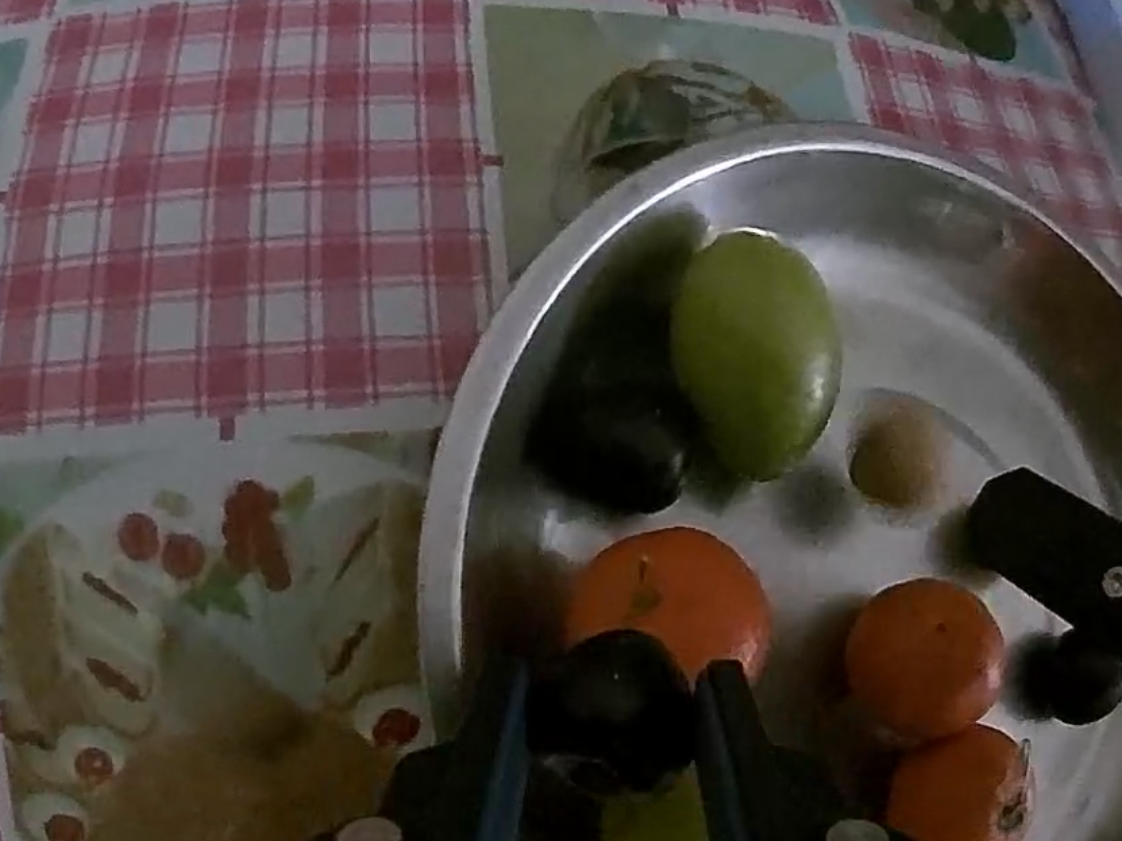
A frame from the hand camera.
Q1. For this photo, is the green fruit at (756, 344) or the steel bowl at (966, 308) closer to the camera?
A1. The green fruit.

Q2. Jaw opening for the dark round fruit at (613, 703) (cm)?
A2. 2.4 cm.

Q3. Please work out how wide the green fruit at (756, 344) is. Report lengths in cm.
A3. 3.6 cm.

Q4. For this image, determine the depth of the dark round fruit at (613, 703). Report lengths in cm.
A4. 11.7 cm.

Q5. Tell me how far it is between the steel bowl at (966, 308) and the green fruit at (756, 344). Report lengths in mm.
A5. 93 mm.

